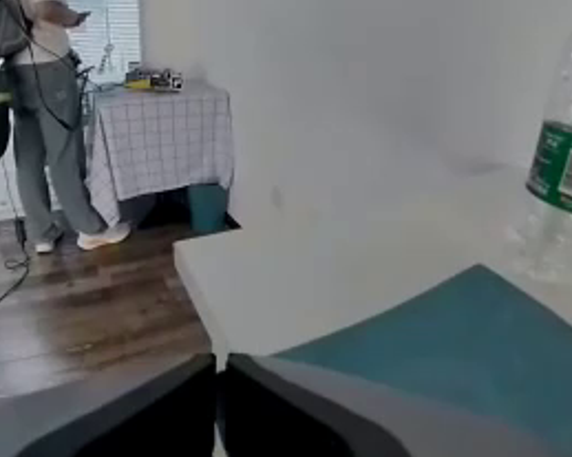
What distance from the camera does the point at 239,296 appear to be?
0.21 meters

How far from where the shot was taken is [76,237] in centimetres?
147.3

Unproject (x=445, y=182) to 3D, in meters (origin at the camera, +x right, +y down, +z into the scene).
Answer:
(0.327, -0.090, 0.664)

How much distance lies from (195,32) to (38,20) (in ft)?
3.00

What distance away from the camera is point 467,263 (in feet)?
0.88

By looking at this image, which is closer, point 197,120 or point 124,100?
point 124,100

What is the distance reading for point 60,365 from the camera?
2.896ft

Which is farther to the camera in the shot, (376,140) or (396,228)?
(376,140)

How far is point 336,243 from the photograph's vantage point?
0.916 ft

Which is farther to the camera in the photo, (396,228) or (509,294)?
(396,228)

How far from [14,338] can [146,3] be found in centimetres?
182.1

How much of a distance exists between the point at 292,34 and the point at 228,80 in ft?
1.76

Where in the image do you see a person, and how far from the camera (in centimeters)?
(38,56), 93.3 centimeters

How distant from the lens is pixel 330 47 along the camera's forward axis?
2.747ft

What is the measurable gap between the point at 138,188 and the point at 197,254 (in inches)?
51.67

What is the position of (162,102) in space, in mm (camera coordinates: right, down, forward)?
(-521, -541, 1296)

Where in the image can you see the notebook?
(493, 356)

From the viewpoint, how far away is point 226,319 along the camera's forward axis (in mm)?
189

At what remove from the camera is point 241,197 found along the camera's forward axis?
1.55 metres
